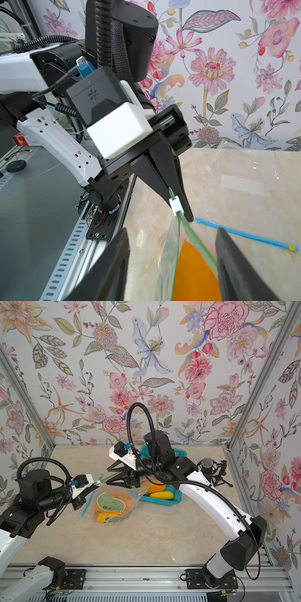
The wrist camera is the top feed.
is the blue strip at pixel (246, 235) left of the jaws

Nope

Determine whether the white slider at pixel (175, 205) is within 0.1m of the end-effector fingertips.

Yep

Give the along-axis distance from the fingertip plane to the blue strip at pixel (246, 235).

241mm in the pointing direction.

